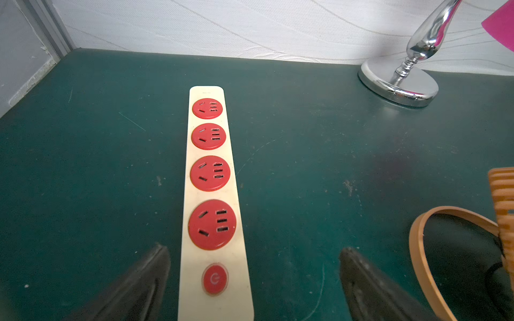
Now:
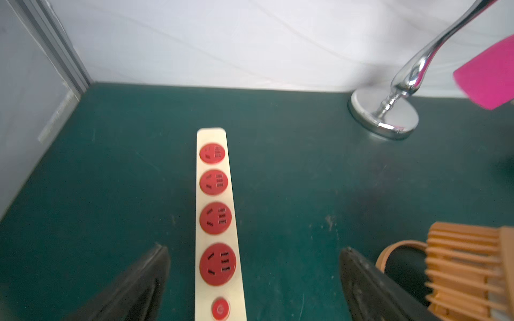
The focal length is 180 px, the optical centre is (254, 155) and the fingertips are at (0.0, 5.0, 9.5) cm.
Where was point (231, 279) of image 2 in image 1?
[230, 242]
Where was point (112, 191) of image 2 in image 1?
[86, 150]
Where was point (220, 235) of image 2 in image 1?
[216, 191]
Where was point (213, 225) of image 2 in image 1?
[207, 180]
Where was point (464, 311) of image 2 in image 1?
out of view
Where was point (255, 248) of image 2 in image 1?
[260, 212]
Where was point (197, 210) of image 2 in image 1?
[188, 165]
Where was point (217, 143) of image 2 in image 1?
[214, 99]
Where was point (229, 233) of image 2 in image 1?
[227, 189]
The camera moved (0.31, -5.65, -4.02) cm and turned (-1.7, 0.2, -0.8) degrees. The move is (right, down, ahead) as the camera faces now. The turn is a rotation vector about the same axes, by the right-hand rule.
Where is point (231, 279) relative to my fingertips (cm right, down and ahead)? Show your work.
Match in image 1: (230, 242)
Lens distortion: small, but non-square pixels can throw off triangulation
Depth by eye ≈ 17.1 cm
Right of the camera ≈ -2.2 cm
Down from the camera ≈ 11.0 cm
Offset = (right, down, depth) - fingertips = (-2.2, 11.0, 17.1) - (0.0, 5.0, 9.5) = (-2.2, 6.0, 7.6) cm
Is that point where the fingertips would close? no
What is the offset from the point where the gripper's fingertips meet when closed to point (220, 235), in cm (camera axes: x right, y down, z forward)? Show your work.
Match in image 1: (216, 191)
Lens distortion: small
Corrected for the turn = (216, 191) rotated by (1.7, -0.2, 0.8) degrees = (215, 185)
Shift in y = 185 - 235 = -50 px
Pixels from centre = 185 - 155 = 30 px
Depth = (focal length · move down - pixels from centre · move ahead) / shift = (180 · (-5.65) - 30 · (-4.02)) / (-50) = (-1017 - (-120.6)) / (-50) = -896.4 / (-50) = 17.9 cm
Right of the camera ≈ -3.4 cm
Down from the camera ≈ 7.5 cm
Offset = (right, down, depth) - fingertips = (-3.4, 7.5, 17.9) - (0.0, 5.0, 9.5) = (-3.4, 2.5, 8.4) cm
Is that point where the fingertips would close? no
